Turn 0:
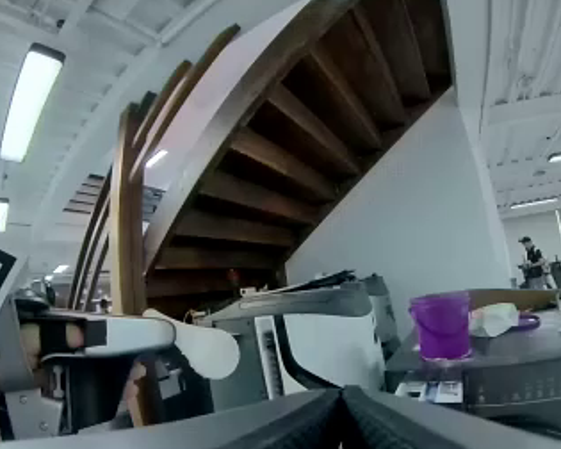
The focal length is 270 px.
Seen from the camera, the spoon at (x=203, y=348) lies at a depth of twenty-four centimetres.
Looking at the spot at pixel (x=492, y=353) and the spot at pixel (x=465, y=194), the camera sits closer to the spot at pixel (x=492, y=353).
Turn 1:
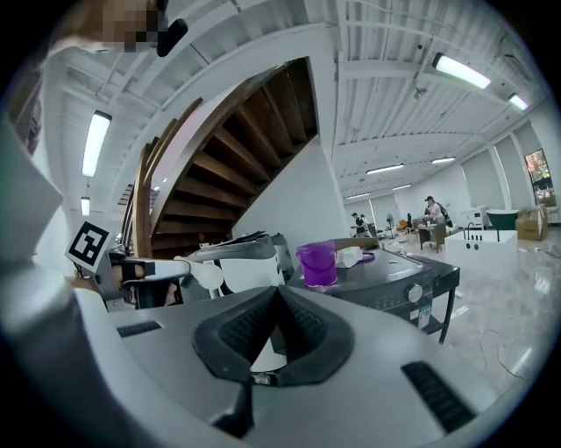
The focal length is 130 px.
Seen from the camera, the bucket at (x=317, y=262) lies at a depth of forty-nine centimetres.
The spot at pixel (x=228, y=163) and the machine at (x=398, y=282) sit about one hundred sixty-four centimetres from each other.
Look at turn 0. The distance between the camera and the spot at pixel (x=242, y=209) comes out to one hundred seventy-seven centimetres.
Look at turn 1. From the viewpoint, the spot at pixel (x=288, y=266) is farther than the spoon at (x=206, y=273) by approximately one hundred twenty-six centimetres.
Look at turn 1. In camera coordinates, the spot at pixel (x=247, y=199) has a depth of two hundred eight centimetres.
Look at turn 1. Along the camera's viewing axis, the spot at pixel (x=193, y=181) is one hundred fourteen centimetres out.
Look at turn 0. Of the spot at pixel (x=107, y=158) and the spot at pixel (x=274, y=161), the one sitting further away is the spot at pixel (x=107, y=158).
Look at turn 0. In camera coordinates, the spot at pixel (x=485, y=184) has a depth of one hundred seventy-five centimetres.
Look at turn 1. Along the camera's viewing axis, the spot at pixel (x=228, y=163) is one hundred thirty-three centimetres out.
